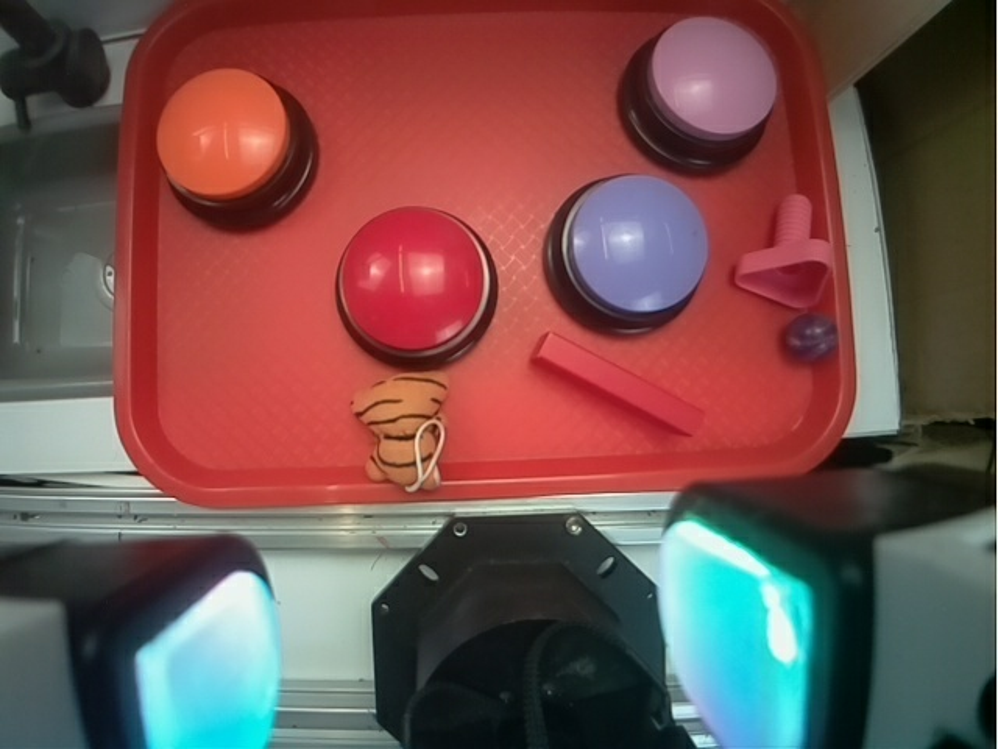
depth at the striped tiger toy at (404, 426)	25.3 centimeters
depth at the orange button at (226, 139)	25.6 centimeters
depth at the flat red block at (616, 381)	26.4 centimeters
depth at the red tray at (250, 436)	28.9 centimeters
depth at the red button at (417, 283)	25.2 centimeters
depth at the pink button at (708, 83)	26.0 centimeters
